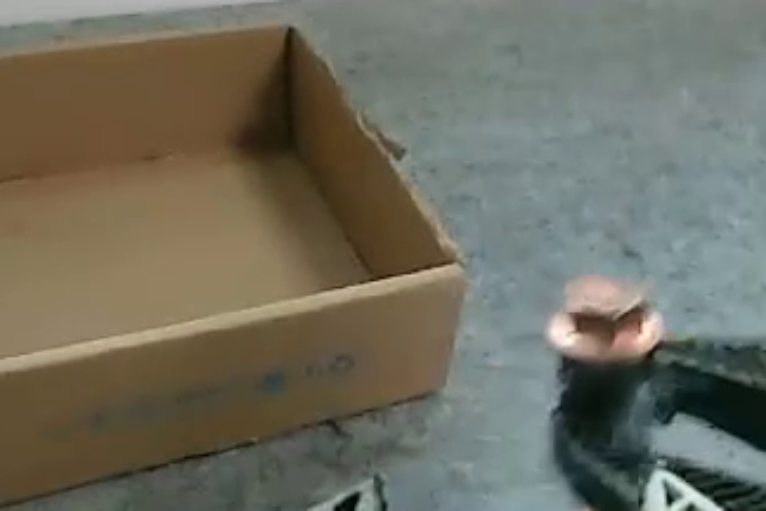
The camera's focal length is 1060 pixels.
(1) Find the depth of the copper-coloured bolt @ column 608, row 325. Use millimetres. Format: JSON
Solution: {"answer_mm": 181}
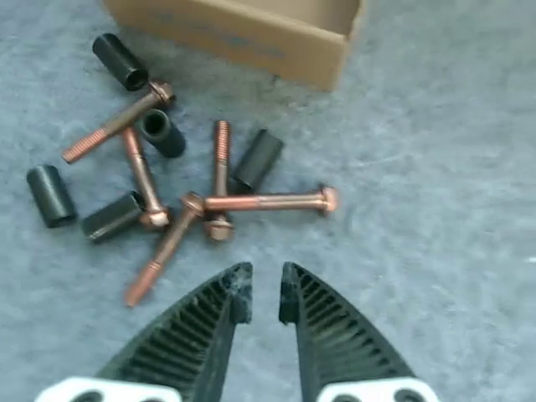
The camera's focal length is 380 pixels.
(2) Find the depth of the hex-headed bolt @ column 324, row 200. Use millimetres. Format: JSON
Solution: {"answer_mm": 212}
